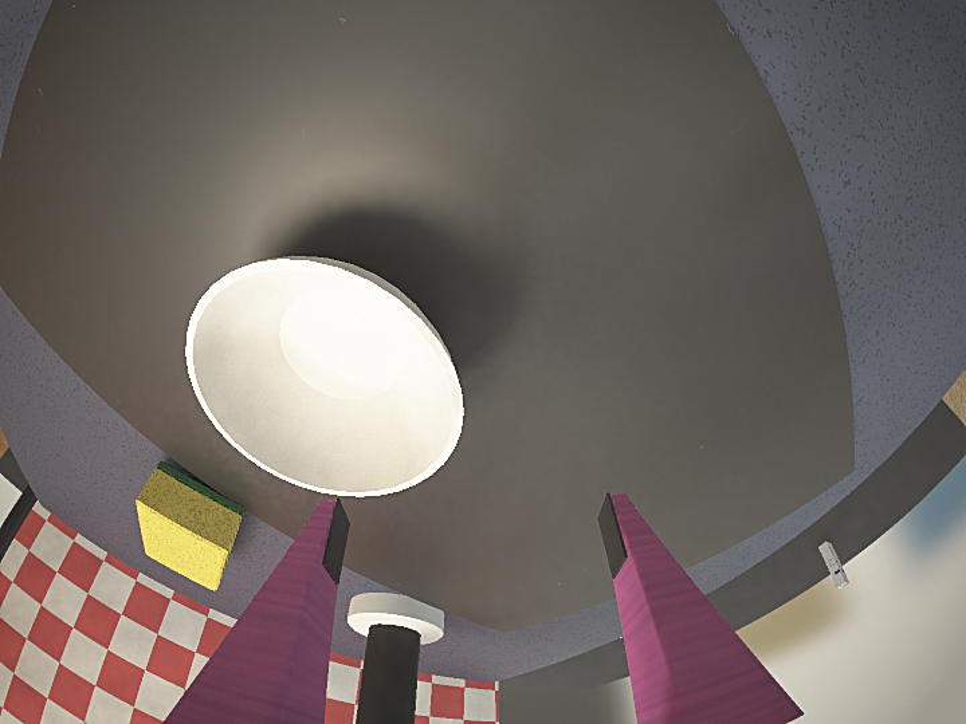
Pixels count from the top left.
**My fingers vs the sponge: how far apart, left to right?**
It comes to 18.3 centimetres to the left.

**Robot self-check: advance 10 centimetres in gripper direction; still short of the bowl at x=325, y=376? Write 1 for yes and 0 for no.**
0

**What's the horizontal offset of the bowl from the tool tip in this view?**
Close to 6.2 centimetres to the left.

**Find the distance between the sponge and the camera.**
Approximately 20.0 centimetres.

